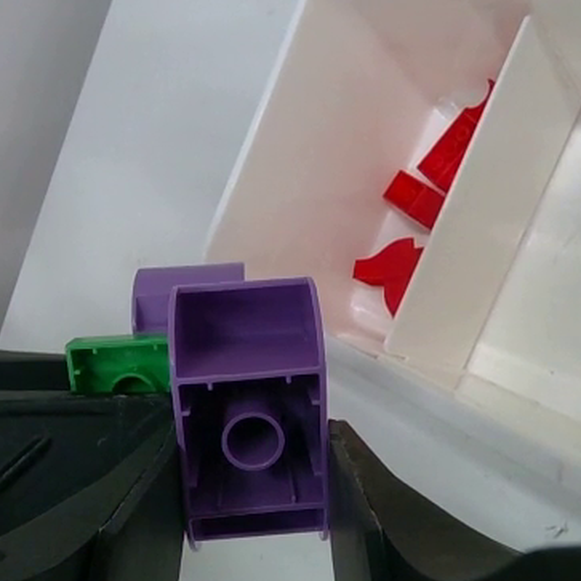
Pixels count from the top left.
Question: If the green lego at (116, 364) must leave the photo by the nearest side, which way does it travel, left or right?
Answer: Left

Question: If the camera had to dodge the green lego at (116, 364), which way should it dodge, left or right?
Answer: Right

